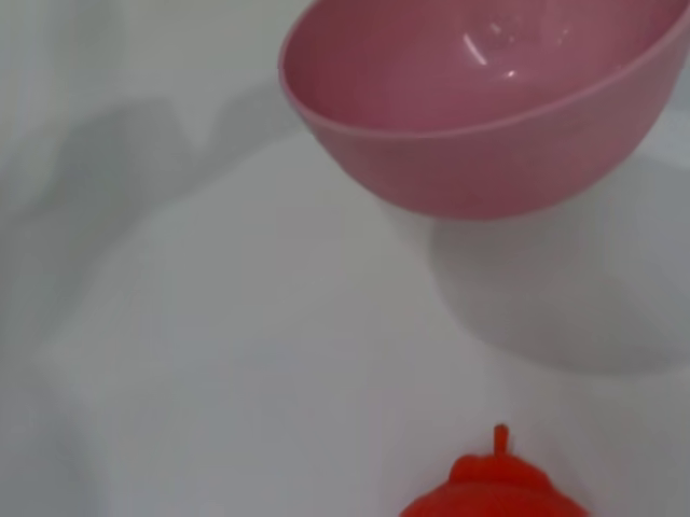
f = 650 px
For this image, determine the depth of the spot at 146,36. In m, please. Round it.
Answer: about 0.54 m
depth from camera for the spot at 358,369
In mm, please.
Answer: about 311 mm
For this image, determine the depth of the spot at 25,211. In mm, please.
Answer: about 423 mm
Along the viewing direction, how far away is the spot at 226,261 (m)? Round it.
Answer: about 0.36 m
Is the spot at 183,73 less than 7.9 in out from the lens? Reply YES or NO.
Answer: NO
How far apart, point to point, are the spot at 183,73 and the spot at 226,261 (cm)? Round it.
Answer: about 20 cm
